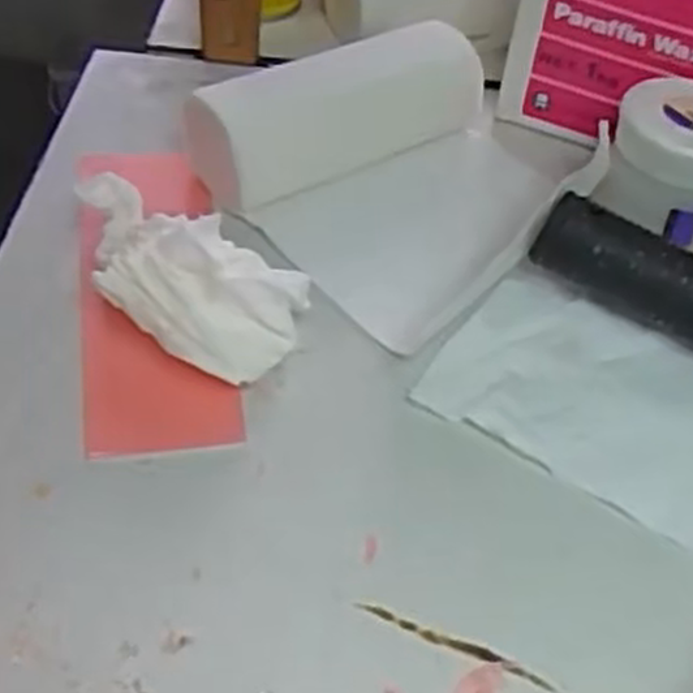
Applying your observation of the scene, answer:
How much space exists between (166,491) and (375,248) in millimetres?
123

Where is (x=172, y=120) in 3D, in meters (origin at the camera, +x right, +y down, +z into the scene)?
(-0.070, -0.091, 0.403)

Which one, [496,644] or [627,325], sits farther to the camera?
[627,325]

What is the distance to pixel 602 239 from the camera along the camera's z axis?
323mm

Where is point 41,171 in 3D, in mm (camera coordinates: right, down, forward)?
(-114, -66, 375)

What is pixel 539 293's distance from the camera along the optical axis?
1.146 feet

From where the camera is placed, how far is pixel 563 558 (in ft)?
0.927

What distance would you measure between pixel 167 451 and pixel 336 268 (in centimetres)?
9.6

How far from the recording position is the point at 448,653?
0.261m

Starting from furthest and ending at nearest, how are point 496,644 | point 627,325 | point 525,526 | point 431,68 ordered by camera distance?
point 431,68 > point 627,325 > point 525,526 > point 496,644

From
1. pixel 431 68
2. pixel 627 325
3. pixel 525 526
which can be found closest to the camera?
pixel 525 526

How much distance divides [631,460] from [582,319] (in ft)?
0.187

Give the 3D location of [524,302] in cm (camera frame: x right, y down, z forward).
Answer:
(6.2, -1.5, 34.8)

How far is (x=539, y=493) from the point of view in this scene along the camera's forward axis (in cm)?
29.8

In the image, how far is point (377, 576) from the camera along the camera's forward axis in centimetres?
27.5

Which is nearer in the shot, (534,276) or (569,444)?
(569,444)

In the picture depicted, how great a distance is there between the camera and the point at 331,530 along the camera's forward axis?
0.931 feet

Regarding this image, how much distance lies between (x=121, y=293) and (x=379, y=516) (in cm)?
10.3

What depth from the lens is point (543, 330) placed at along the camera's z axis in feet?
1.118

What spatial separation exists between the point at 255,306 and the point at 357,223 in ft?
0.249

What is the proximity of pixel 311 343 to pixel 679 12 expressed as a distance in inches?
7.10

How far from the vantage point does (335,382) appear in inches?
12.66

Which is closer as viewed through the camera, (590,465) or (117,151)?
(590,465)
